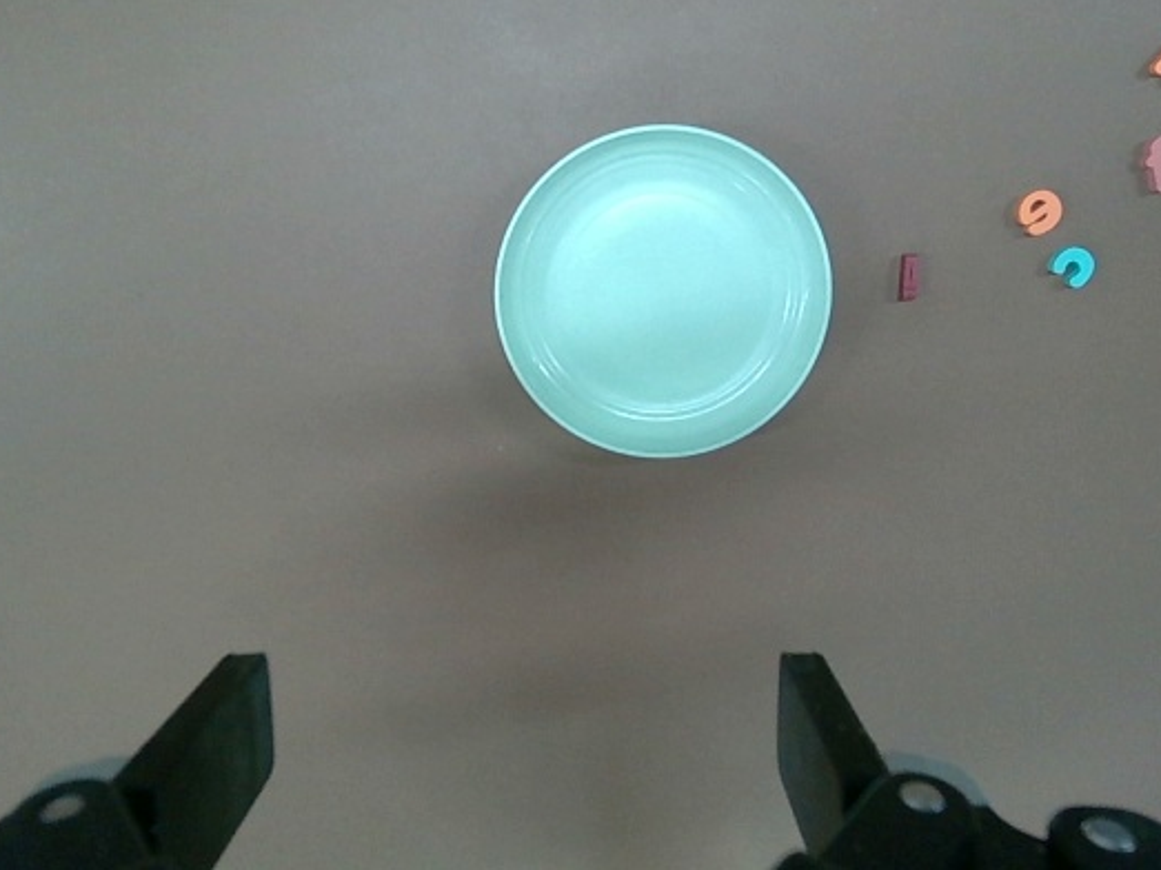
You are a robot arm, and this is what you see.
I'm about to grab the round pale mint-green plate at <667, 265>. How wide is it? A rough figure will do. 20 cm.
